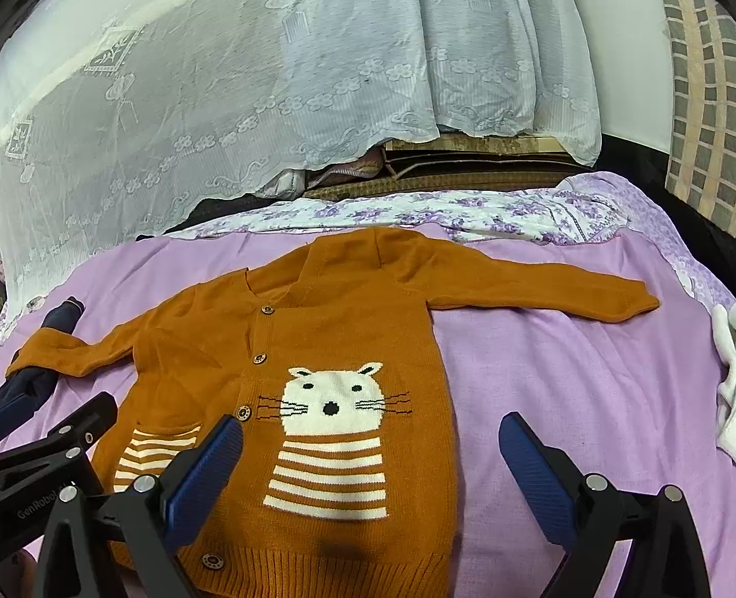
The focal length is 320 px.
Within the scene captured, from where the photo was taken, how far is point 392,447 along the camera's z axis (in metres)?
0.18

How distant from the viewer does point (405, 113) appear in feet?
1.78

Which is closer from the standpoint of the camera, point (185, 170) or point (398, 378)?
point (398, 378)

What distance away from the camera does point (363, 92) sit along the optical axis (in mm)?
540

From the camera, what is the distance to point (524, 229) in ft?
1.27

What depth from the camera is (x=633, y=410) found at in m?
0.16

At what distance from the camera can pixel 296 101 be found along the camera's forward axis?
55.7 cm

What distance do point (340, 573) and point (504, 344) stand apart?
8.41 inches

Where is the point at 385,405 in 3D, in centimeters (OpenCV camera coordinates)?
(1.2, 7.3, 20.8)

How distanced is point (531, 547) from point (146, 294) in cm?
57.6

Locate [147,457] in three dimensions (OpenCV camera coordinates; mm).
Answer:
(-174, 119, 179)

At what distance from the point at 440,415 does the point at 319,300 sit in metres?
0.19

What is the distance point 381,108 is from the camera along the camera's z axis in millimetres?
558

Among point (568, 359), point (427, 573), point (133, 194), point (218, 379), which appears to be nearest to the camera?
point (427, 573)

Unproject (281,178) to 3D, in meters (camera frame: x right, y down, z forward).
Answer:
(-0.196, -0.275, 0.661)

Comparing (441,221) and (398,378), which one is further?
(441,221)

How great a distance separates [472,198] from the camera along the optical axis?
0.49 m

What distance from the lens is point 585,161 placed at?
58.1cm

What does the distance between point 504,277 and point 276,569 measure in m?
0.33

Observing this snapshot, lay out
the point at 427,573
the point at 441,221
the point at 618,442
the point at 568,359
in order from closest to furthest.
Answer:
the point at 427,573 → the point at 618,442 → the point at 568,359 → the point at 441,221

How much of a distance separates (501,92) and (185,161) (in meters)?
0.73

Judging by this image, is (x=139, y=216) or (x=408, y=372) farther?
(x=139, y=216)

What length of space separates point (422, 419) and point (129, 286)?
21.57 inches
